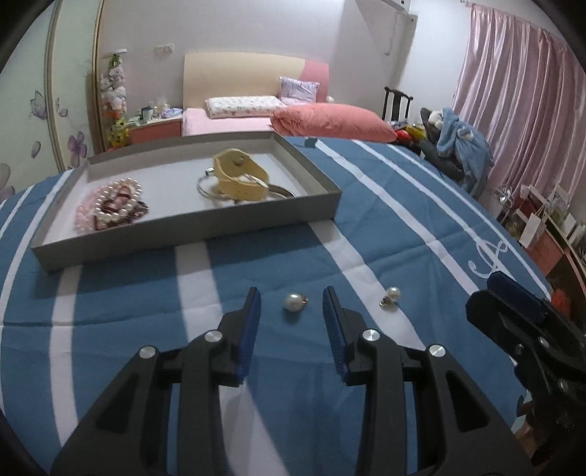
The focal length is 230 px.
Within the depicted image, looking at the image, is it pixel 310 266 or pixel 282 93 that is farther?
pixel 282 93

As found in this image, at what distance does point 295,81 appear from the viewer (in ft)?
5.932

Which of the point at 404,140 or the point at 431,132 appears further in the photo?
the point at 404,140

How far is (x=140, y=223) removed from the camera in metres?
0.145

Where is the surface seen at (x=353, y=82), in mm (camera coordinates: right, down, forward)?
(730, -1868, 2147)

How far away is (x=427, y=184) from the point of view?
0.387 meters

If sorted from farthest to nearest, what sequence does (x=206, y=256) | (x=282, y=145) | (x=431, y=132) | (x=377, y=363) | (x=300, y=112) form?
(x=431, y=132)
(x=300, y=112)
(x=282, y=145)
(x=206, y=256)
(x=377, y=363)

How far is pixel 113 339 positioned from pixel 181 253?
93 millimetres

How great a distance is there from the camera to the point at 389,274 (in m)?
0.193

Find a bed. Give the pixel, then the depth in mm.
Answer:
[256, 121], 1501 mm

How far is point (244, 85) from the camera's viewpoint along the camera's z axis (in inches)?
67.43

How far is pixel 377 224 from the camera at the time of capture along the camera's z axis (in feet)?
0.810

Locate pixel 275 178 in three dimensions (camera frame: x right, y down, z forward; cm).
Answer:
(-2.2, -7.8, 28.6)

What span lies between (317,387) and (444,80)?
9.823ft

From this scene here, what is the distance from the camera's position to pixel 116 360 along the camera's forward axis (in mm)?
97

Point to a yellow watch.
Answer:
(238, 179)

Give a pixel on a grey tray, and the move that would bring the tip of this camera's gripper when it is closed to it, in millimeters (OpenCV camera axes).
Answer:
[190, 227], offset (-83, -44, 41)

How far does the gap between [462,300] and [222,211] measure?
247 millimetres

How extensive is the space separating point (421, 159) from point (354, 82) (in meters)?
2.344

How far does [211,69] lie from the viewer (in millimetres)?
1488
